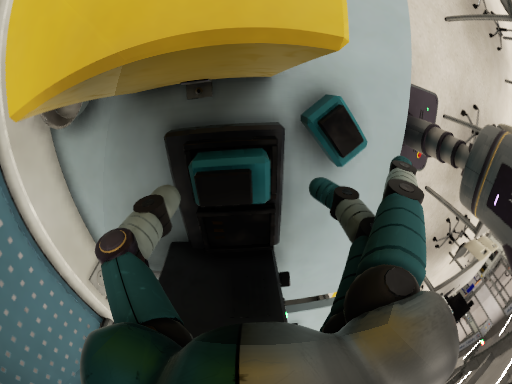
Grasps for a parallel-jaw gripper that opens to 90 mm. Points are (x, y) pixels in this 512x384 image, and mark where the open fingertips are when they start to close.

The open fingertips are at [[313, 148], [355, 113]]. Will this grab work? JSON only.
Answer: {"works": true}

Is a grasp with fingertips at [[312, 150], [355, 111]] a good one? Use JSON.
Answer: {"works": true}

